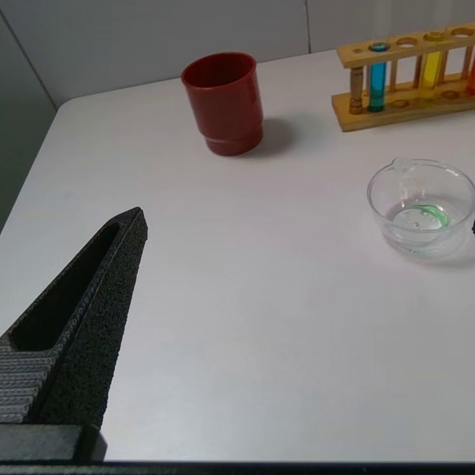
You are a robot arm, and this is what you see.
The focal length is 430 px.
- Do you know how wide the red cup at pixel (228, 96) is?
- Just about 7.3 cm.
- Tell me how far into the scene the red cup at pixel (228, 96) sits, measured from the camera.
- Close to 43.6 cm.
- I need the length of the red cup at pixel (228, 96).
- close to 11.4 cm
